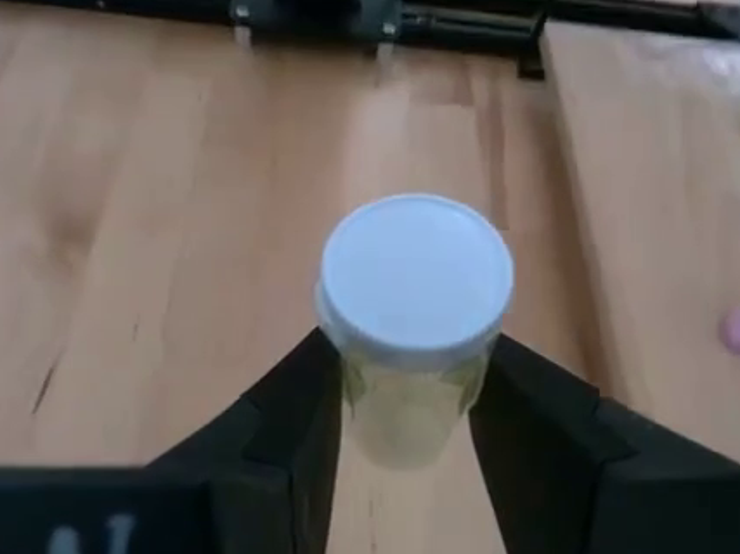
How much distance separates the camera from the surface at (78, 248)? The camera is 31.1 centimeters from the surface at (78, 248).
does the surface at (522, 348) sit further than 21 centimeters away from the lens No.
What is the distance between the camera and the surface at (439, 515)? 27.0 centimeters or so.
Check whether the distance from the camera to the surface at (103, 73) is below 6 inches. No.
